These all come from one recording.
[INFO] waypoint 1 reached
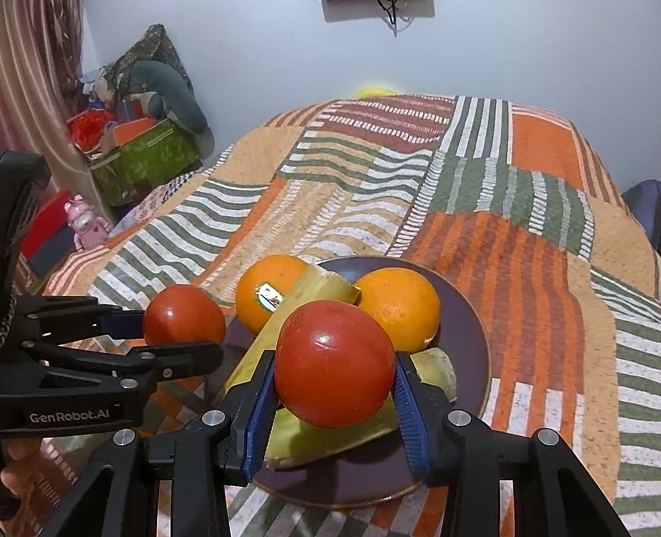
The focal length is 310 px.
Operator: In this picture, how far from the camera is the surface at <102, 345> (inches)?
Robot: 9.2in
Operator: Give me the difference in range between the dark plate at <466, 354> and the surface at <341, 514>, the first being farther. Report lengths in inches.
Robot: 1.8in
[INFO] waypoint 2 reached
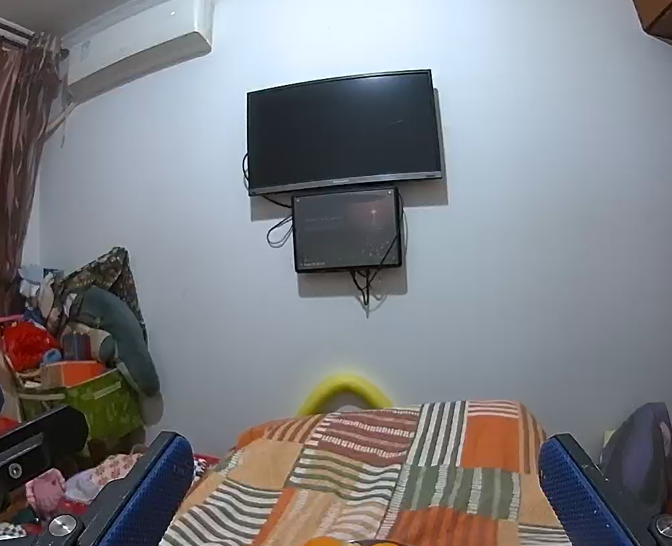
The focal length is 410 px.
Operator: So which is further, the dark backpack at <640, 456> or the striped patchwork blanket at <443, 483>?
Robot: the dark backpack
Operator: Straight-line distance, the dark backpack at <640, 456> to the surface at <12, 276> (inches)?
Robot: 115.8in
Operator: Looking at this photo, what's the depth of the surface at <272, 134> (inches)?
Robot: 61.1in
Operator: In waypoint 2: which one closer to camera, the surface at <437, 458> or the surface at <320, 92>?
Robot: the surface at <437, 458>
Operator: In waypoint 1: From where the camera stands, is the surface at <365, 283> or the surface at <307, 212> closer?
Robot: the surface at <365, 283>
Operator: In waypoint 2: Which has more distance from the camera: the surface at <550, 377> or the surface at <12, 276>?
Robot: the surface at <12, 276>
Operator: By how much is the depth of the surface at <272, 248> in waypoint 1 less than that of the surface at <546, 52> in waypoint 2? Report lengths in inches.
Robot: 42.2in
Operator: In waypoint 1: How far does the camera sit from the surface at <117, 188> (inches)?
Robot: 49.1in
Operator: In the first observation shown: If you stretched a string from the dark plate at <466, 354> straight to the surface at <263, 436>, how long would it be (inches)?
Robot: 5.7in
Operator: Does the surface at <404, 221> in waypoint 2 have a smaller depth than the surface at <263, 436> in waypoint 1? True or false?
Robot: false
